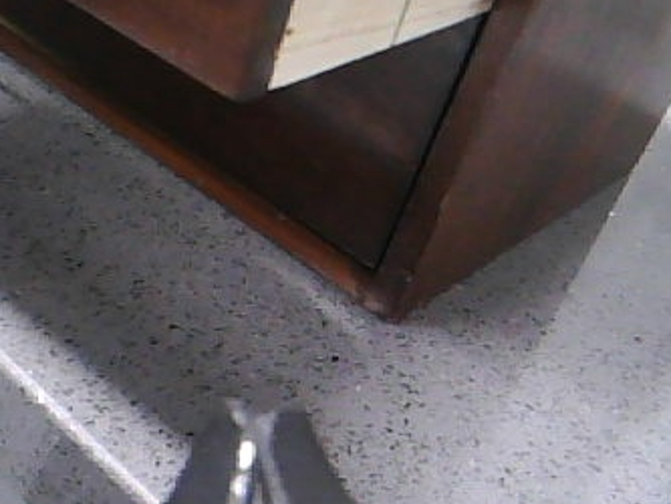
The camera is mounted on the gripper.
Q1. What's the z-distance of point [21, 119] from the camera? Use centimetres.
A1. I'd say 39.0 cm.

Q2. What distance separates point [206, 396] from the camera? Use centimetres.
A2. I'd say 29.3 cm.

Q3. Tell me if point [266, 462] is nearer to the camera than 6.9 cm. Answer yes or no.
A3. No.

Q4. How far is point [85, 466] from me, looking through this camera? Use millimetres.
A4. Around 265 mm.

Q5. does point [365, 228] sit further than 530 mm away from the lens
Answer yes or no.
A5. No.

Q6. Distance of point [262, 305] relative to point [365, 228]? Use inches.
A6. Around 1.8 in, point to point.

